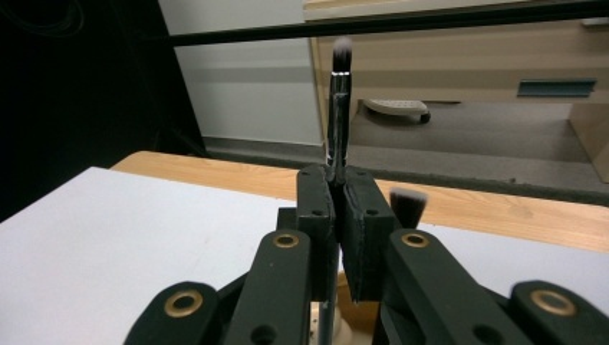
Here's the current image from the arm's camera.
- proximity winner the cup at (359, 318) vs the point at (184, 71): the cup at (359, 318)
- distant one of the point at (543, 58), the point at (224, 174): the point at (543, 58)
- closer: the point at (404, 76) or the point at (177, 161): the point at (177, 161)
- range to the point at (253, 278): 59 millimeters
- camera depth of the point at (586, 74): 1057 millimeters
